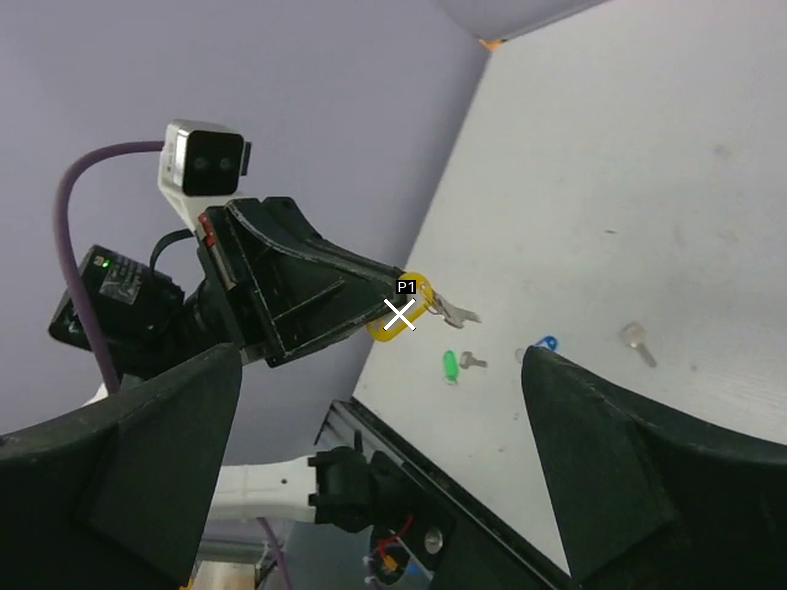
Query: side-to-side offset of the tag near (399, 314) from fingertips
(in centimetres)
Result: right by 0.8 cm
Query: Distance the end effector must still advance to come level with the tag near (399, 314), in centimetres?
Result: about 7.5 cm
